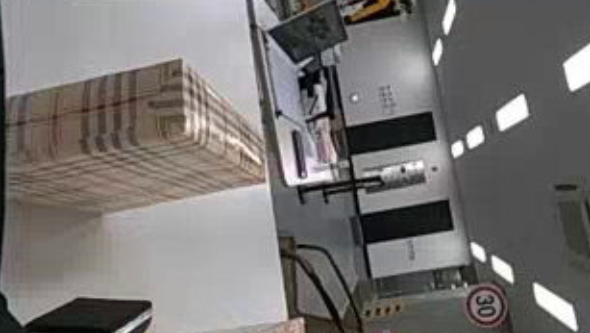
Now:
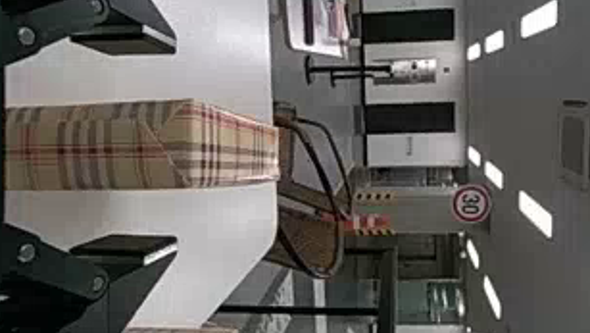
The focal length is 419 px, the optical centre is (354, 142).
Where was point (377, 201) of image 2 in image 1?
[387, 315]
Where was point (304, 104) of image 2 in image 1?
[300, 226]
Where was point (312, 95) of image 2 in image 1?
[307, 213]
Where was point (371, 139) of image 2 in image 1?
[372, 248]
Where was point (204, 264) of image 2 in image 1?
out of view
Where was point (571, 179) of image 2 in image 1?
[582, 264]
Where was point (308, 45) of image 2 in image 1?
[301, 178]
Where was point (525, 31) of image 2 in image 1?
[502, 125]
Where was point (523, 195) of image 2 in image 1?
[538, 287]
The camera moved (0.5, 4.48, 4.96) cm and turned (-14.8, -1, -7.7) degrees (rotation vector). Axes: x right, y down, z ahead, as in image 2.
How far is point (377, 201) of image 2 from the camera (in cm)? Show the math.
Same point in image 1: (387, 315)
Lens distortion: small
Without the rotation = (387, 315) rotated by (14.8, 1, 7.7) degrees = (377, 202)
Parallax in y = 202 - 201 = 1 px, too small to triangulate
Depth by eye ≈ 819.2 cm
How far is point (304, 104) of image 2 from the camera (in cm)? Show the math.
Same point in image 1: (300, 226)
Lens distortion: small
Without the rotation = (300, 226) rotated by (14.8, 1, 7.7) degrees = (305, 110)
Parallax in y = 110 - 104 = 6 px, too small to triangulate
Depth by eye ≈ 492.5 cm
